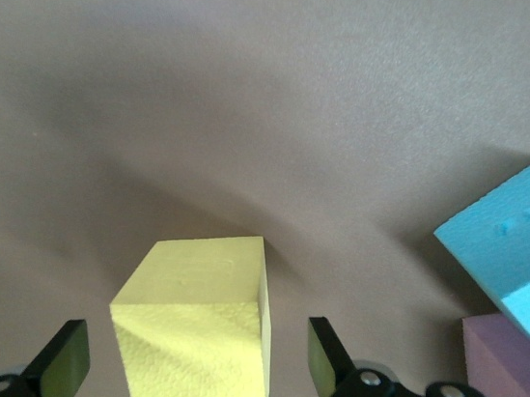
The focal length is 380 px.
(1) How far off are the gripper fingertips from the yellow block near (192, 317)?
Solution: approx. 3.4 cm
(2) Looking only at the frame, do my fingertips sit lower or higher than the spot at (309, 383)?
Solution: higher
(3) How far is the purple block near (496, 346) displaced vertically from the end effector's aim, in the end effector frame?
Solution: down: 1.5 cm
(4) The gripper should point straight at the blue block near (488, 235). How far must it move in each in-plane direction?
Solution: right: 12.3 cm / up: 4.0 cm
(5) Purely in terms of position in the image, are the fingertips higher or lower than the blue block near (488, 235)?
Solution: lower
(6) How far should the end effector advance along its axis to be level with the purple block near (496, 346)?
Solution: approx. 0.6 cm
